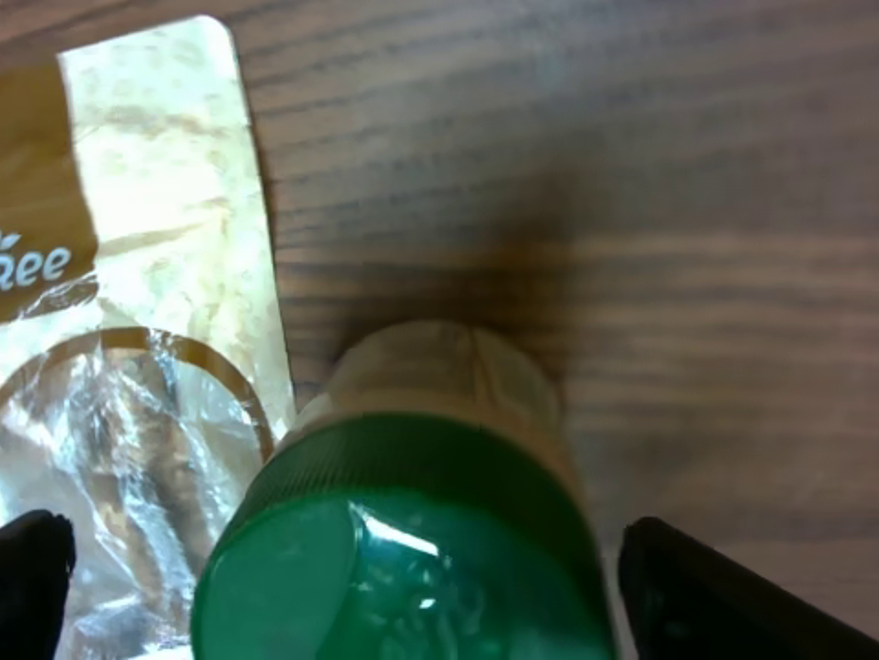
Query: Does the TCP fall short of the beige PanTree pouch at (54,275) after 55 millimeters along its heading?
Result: Yes
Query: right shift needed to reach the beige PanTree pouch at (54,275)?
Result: No
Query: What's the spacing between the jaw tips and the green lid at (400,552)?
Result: 22 millimeters
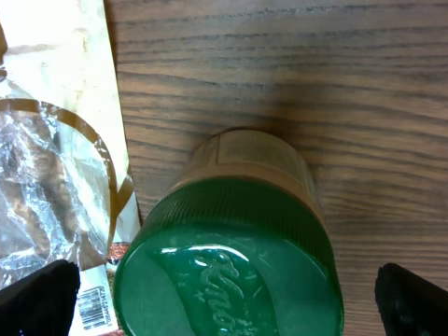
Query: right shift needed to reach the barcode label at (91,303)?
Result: No
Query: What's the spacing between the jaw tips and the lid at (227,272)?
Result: 18 millimeters
